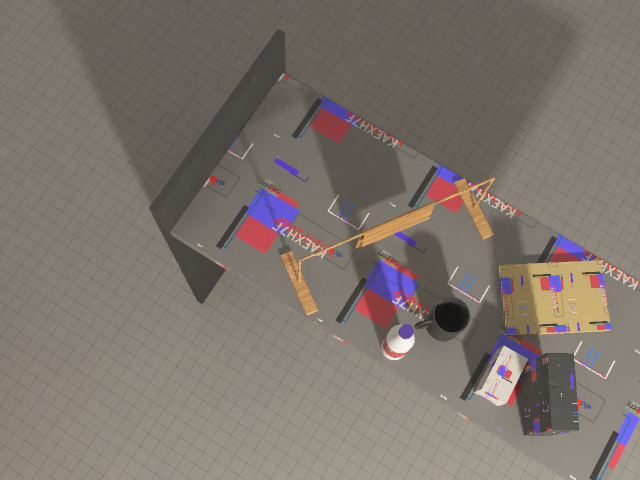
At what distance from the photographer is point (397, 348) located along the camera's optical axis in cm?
186.1

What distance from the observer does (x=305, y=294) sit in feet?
6.65

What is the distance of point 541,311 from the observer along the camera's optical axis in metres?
2.03

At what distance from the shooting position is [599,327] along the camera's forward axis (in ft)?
6.64

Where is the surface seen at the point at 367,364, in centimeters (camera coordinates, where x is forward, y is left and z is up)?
(283.3, -15.8, -41.3)

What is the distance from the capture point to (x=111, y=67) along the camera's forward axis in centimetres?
309.5

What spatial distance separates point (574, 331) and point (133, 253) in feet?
5.04

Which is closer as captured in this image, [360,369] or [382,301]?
[382,301]

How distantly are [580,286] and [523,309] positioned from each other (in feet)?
0.50

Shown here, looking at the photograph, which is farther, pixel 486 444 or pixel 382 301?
pixel 486 444

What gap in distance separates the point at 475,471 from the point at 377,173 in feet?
3.81

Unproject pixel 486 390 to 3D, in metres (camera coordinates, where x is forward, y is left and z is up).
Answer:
(1.910, -0.373, -0.337)

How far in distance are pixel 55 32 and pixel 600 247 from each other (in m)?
2.10

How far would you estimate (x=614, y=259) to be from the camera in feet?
9.71

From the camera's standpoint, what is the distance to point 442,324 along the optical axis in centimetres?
202.5

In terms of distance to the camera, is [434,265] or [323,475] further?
[323,475]

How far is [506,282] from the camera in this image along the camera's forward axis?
2.04 m

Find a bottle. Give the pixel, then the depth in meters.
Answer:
(398, 341), 1.839 meters

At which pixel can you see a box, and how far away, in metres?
(501, 375), 1.920 metres
